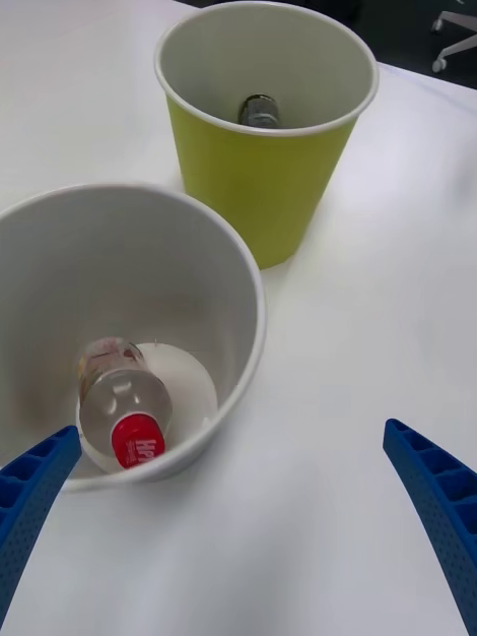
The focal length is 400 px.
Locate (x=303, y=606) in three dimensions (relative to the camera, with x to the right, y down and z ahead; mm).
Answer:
(60, 263, 358)

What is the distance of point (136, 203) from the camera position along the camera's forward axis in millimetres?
297

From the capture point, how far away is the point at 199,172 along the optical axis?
40.4cm

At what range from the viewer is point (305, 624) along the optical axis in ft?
1.155

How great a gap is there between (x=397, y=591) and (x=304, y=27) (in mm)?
566

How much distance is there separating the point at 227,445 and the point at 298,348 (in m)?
0.142

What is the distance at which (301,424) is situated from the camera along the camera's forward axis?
438 mm

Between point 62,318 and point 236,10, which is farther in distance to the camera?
point 236,10

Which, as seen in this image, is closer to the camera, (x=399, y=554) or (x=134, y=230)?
(x=134, y=230)

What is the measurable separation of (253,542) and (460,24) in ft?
9.326

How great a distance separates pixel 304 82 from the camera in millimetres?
454

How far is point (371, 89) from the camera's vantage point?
0.342 metres

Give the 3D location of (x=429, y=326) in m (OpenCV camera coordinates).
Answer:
(0.243, 0.011, 0.506)

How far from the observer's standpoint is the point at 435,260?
0.556 metres

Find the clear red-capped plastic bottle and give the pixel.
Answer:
(122,401)

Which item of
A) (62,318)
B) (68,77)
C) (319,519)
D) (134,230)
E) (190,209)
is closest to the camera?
(190,209)

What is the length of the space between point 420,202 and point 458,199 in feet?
0.207

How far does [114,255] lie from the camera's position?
33.7cm
